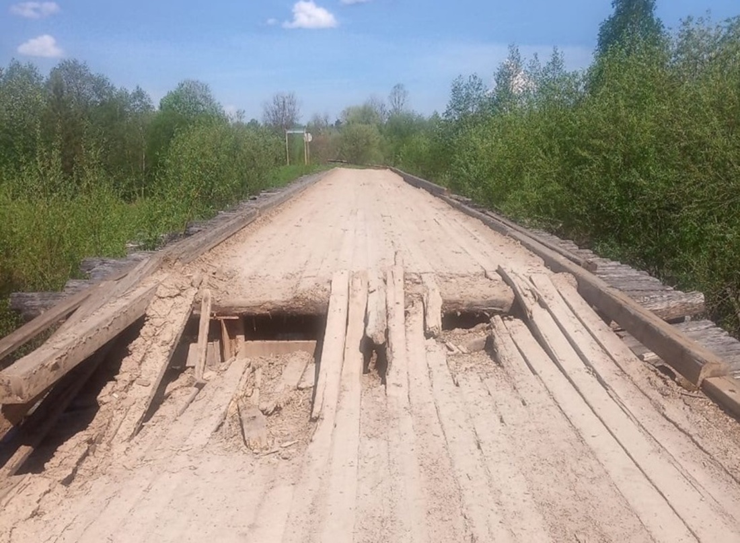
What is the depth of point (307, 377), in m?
5.44
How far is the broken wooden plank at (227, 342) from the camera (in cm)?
622.1
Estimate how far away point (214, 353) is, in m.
6.15
